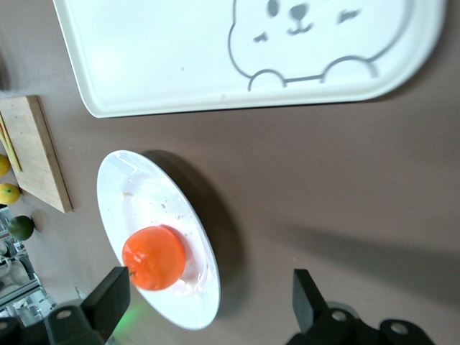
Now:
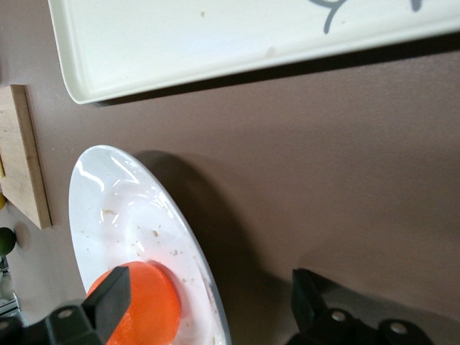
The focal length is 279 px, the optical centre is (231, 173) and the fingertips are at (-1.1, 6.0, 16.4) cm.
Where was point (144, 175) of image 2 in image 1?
[153, 168]
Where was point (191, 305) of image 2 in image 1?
[192, 250]
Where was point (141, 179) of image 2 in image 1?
[151, 170]
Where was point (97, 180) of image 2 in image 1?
[118, 173]
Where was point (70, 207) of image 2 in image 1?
[98, 193]
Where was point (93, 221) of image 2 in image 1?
[116, 202]
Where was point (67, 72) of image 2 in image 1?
[83, 91]
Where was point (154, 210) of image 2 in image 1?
[161, 190]
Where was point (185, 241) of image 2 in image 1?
[185, 209]
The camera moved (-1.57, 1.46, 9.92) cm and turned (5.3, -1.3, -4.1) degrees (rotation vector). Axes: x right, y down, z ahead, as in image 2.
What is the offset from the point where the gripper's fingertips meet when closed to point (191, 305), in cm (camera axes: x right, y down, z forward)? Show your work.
Match in image 1: (192, 250)
Lens distortion: small
With the camera's turn undone = (192, 250) rotated by (-5.3, 1.3, 4.1) degrees = (191, 275)
Parallax in y = 275 − 305 = -30 px
Pixels from centre = 275 − 173 = 102 px
Depth = (focal length × move down − pixels from centre × move ahead) / parallax = (279 × 1.46 − 102 × 9.92) / (-30) = (407.34 − 1011.84) / (-30) = -604.5 / (-30) = 20.1 cm
Right of the camera = (x − centre x) × depth / focal length = (191 − 231) × 20.1 / 279 = -2.9 cm
Down from the camera = (y − centre y) × depth / focal length = (305 − 173) × 20.1 / 279 = 9.5 cm
Offset = (right, down, depth) − fingertips = (-2.9, 9.5, 20.1) − (-1.1, 6.0, 16.4) = (-1.8, 3.5, 3.7) cm
Between the fingers? no
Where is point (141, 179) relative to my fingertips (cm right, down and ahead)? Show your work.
Match in image 1: (151, 170)
Lens distortion: small
With the camera's turn undone = (151, 170) rotated by (-5.3, 1.3, 4.1) degrees = (157, 190)
Parallax in x = 157 − 141 = 16 px
Pixels from centre = 157 − 231 = -74 px
Depth = (focal length × move right − pixels from centre × move ahead) / parallax = (279 × (-1.57) − (-74) × 9.92) / 16 = (-438.03 − (-734.08)) / 16 = 296.05 / 16 = 18.5 cm
Right of the camera = (x − centre x) × depth / focal length = (141 − 231) × 18.5 / 279 = -6.0 cm
Down from the camera = (y − centre y) × depth / focal length = (179 − 173) × 18.5 / 279 = 0.4 cm
Offset = (right, down, depth) − fingertips = (-6.0, 0.4, 18.5) − (-1.1, 6.0, 16.4) = (-4.9, -5.6, 2.1) cm
Between the fingers? no
